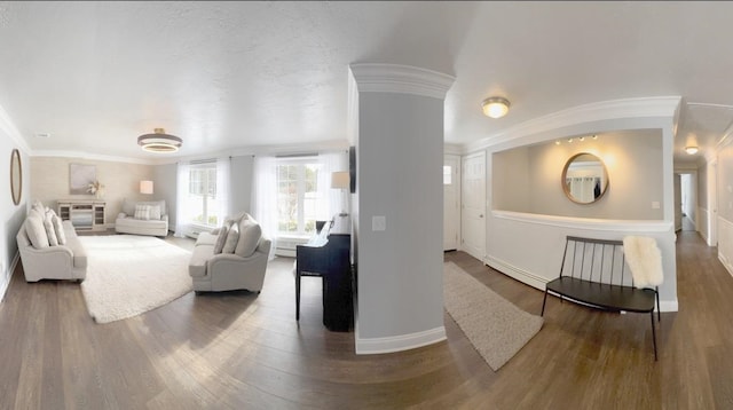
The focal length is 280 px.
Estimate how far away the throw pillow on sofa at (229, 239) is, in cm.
351.8
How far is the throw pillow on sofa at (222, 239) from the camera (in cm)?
357.2
